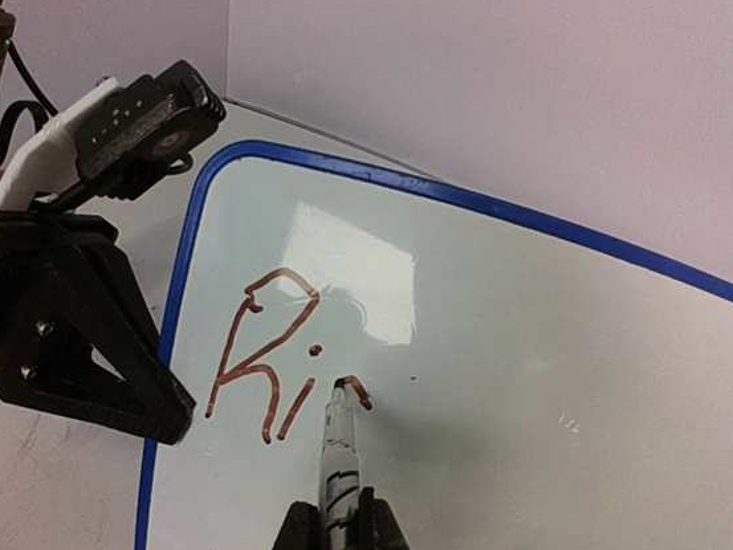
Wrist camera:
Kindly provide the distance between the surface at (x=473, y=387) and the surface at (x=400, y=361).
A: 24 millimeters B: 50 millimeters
A
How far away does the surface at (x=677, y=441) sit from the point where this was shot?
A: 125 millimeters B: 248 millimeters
A
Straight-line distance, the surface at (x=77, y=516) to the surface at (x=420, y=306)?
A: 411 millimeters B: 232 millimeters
B
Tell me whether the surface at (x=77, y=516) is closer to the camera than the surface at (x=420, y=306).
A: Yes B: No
B
